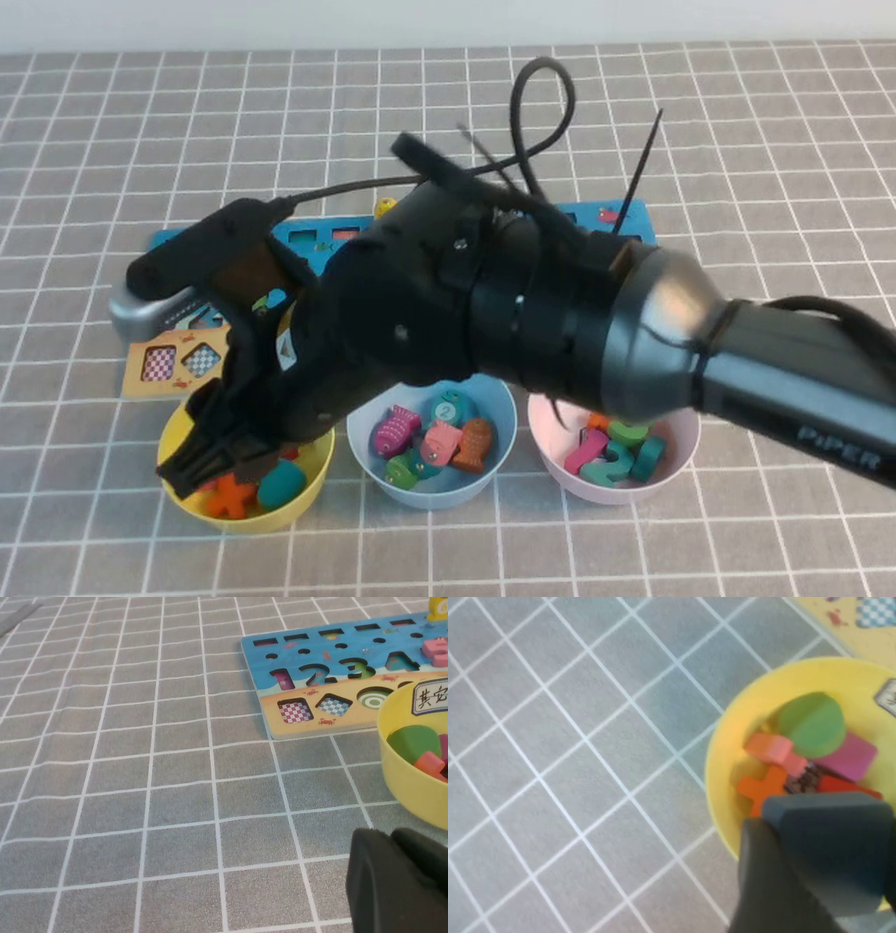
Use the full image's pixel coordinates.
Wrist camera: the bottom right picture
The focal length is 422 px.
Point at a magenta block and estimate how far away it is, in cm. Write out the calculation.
Pixel: (851, 757)
Endpoints: (835, 772), (857, 736)
Apparent span = sqrt((857 - 835)**2 + (772 - 736)**2) = 42 px
Actual span ~ 2.3 cm
Depth = focal length * actual span / apparent span = 422 * 2.3 / 42 = 23.1 cm
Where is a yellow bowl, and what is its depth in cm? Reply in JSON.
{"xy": [718, 765], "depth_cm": 22.7}
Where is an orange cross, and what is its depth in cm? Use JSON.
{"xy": [759, 789], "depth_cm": 23.5}
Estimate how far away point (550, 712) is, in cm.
28.6
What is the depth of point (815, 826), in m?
0.112
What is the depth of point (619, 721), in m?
0.276
